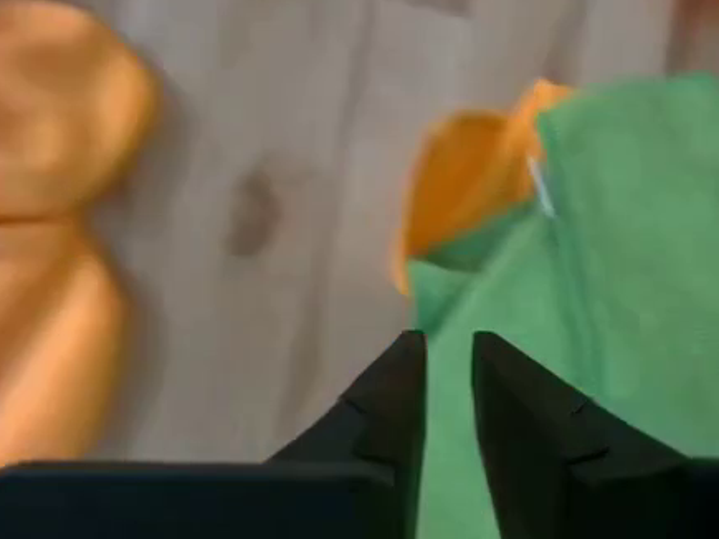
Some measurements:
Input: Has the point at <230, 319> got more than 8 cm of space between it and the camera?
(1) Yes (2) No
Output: (1)
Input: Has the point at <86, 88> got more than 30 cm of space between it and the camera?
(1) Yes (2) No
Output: (2)
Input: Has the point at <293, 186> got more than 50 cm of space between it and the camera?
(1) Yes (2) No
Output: (2)
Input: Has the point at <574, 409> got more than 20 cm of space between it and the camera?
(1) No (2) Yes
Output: (1)
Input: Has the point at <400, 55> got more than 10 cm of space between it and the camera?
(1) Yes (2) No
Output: (1)
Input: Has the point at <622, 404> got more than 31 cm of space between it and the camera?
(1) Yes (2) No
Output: (2)
